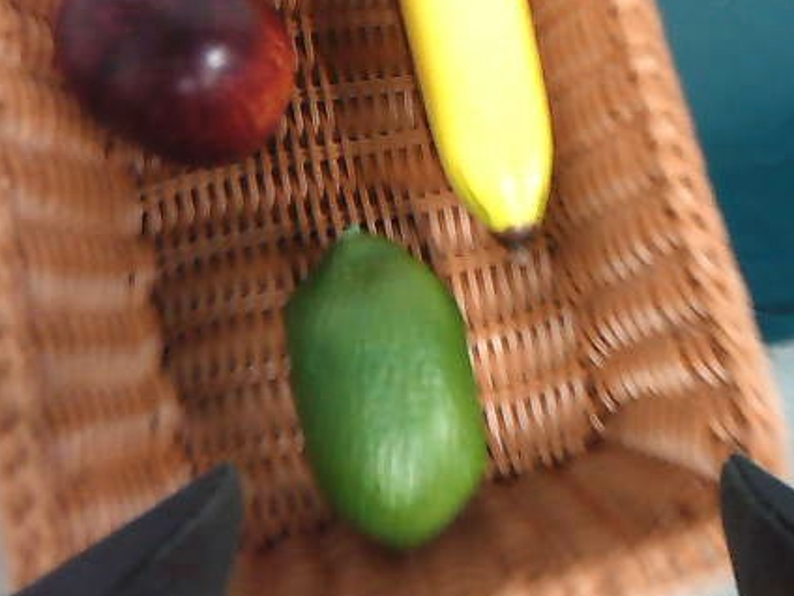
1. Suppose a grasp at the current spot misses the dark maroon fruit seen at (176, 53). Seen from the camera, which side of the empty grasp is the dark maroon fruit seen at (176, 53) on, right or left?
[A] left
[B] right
A
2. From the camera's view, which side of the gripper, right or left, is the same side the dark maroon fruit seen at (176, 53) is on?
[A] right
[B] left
B
